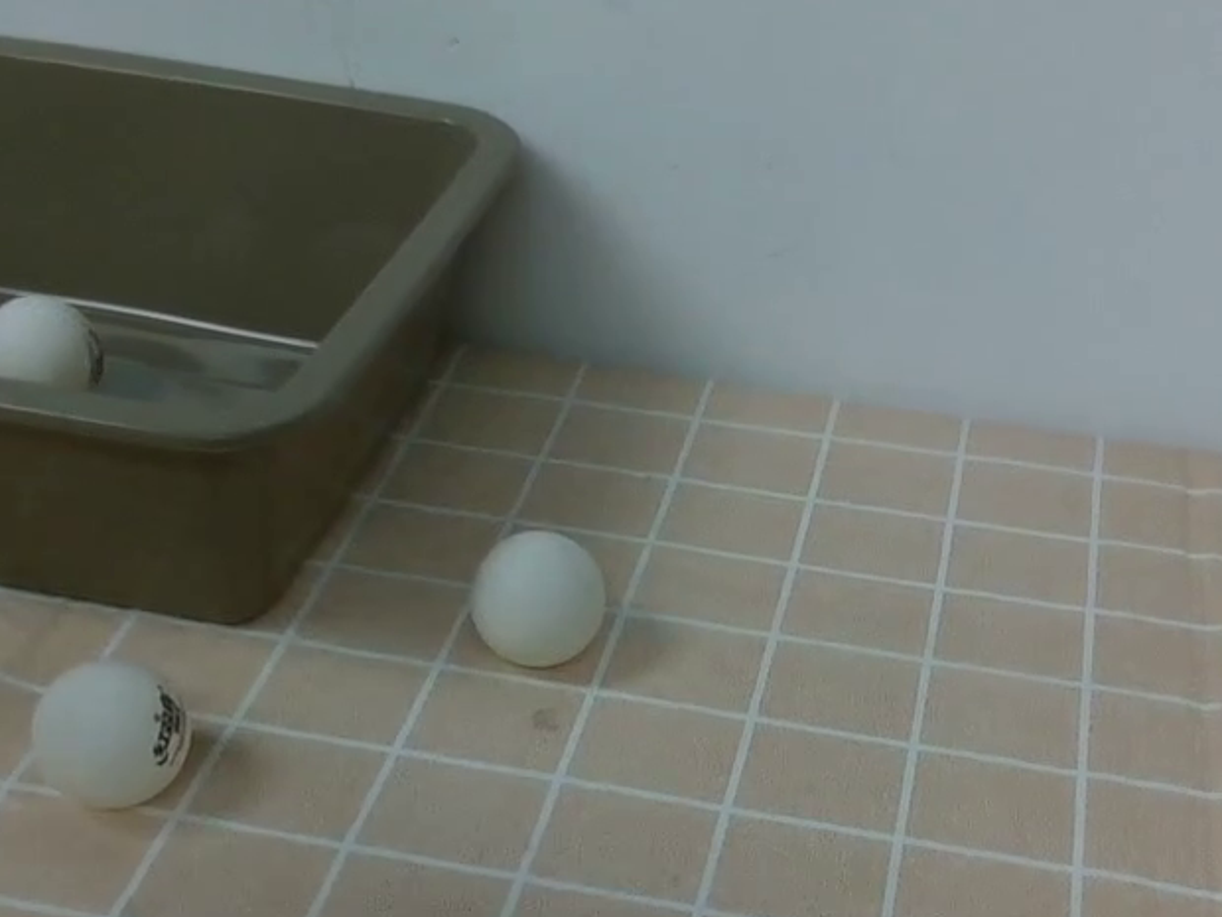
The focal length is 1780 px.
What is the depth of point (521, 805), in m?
0.49
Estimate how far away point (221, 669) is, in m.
0.53
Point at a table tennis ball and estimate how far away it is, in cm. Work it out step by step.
Location: (111, 720)
Edges: (32, 734), (188, 734)
Span in pixels = 188 - 32 = 156 px
True span ≈ 3.9 cm
Distance = focal length * true span / span in pixels = 1780 * 3.9 / 156 = 44.5 cm
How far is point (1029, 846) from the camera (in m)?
0.48
